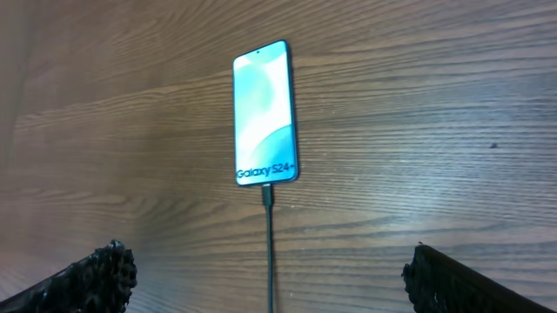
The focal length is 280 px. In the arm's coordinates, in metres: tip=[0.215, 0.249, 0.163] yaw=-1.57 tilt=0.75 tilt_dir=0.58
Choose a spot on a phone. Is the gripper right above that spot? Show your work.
Phone: at (265, 149)
Going straight down, the gripper lands at: (368, 227)
Error right in the image ≈ -0.101 m
Error up in the image ≈ 0.078 m
Image right, in the arm's axes = (cos(yaw), sin(yaw)) = (cos(-1.57), sin(-1.57)) = (0.001, -1.000)
Image up, in the arm's axes = (-sin(yaw), cos(yaw)) = (1.000, 0.001)
Move = error right * image right + error up * image up = -0.101 * (0.001, -1.000) + 0.078 * (1.000, 0.001) = (0.078, 0.101) m
New position = tip + move = (0.215, 0.249) + (0.078, 0.101) = (0.293, 0.350) m
Length of the move = sqrt(0.078^2 + 0.101^2) = 0.128 m
Lined up (within 0.02 m)? 0.128 >= 0.02, so no
